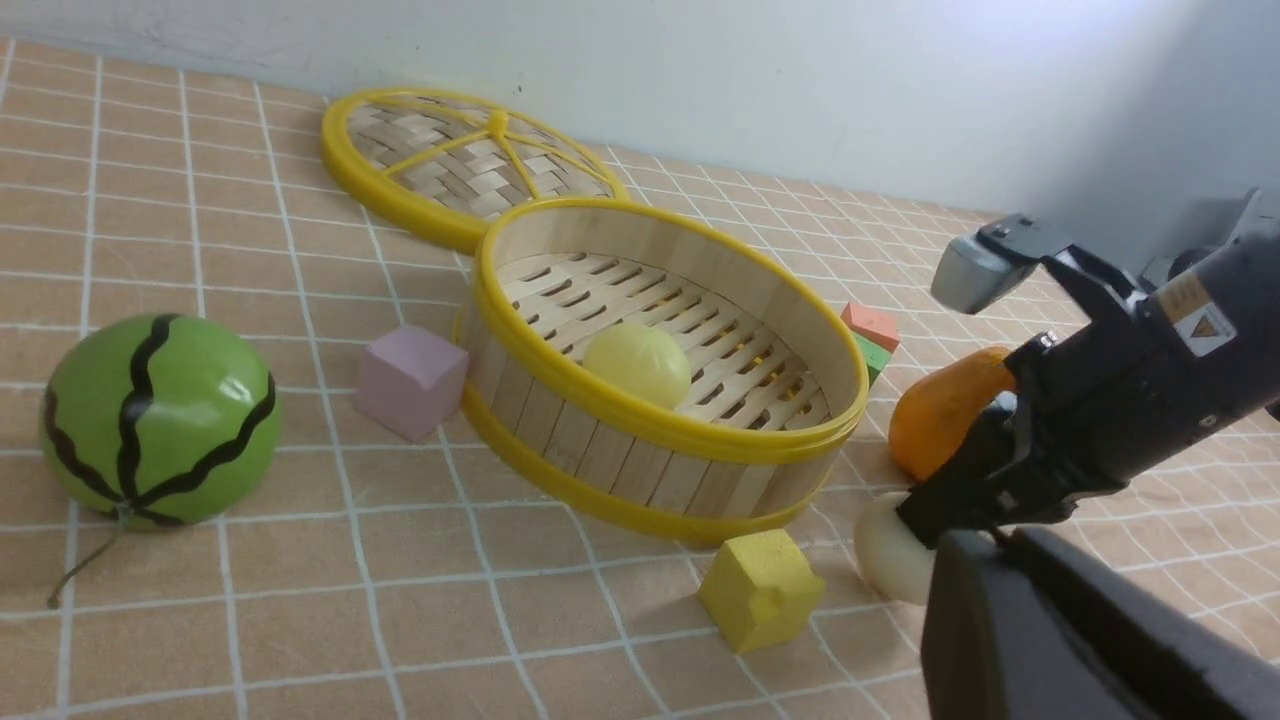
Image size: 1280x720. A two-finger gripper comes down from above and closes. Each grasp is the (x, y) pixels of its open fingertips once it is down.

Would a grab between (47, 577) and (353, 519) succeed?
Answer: No

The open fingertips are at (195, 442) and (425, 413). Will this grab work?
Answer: No

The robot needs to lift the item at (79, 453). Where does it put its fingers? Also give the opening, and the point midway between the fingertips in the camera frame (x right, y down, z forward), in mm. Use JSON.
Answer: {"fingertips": [[25, 399], [296, 444]], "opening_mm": 85, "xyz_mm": [-165, 18, 313]}

